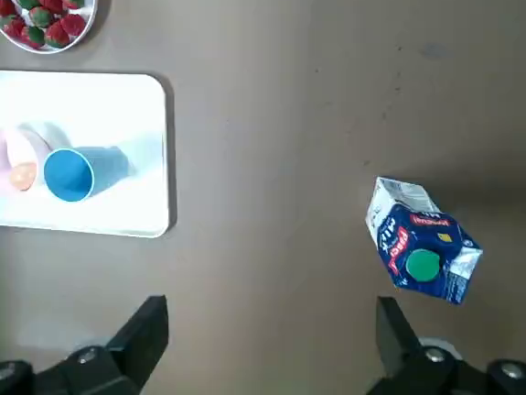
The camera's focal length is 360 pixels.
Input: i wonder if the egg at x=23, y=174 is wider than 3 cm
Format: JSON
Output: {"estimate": true}
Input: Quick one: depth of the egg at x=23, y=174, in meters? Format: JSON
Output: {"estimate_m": 0.580}
